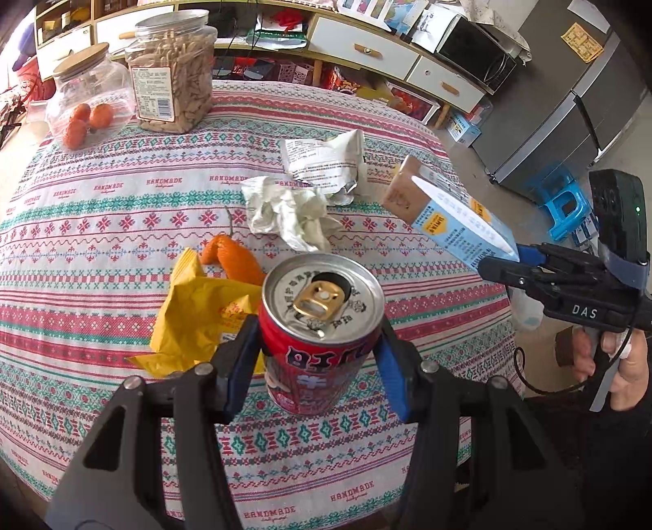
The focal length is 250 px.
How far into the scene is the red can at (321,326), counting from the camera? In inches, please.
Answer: 3.6
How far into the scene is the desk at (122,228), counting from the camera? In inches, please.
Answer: 7.3
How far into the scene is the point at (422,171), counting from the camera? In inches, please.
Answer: 6.3
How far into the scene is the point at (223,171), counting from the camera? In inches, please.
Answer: 9.5
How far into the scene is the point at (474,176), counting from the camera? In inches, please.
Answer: 43.7
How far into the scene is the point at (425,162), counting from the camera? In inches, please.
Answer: 14.7
